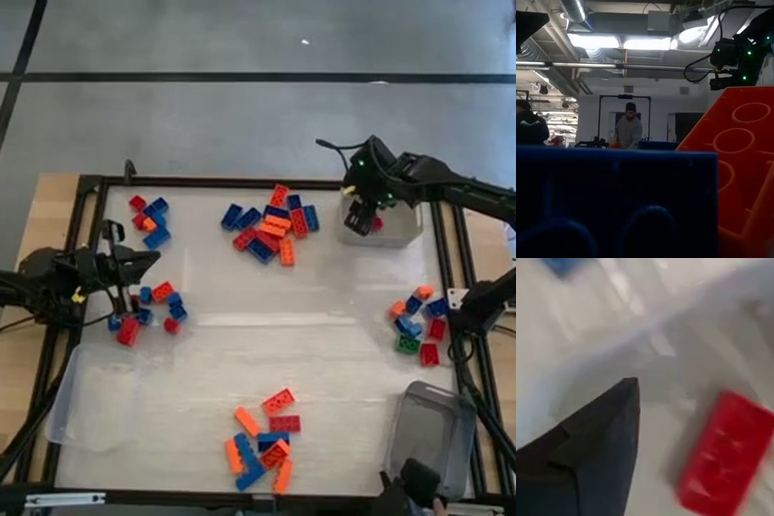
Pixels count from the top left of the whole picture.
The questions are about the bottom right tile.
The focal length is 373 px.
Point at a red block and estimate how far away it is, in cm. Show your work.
Position in the image: (728, 457)
Opposite edges: (698, 514), (754, 403)
Apparent size = sqrt((754 - 698)**2 + (514 - 403)**2) = 124 px
True size ~ 6.8 cm
Distance from the camera = focal length * true size / apparent size = 373 * 6.8 / 124 = 20.5 cm
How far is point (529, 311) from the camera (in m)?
0.20
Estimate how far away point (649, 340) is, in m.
0.22
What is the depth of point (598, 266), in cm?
21.2
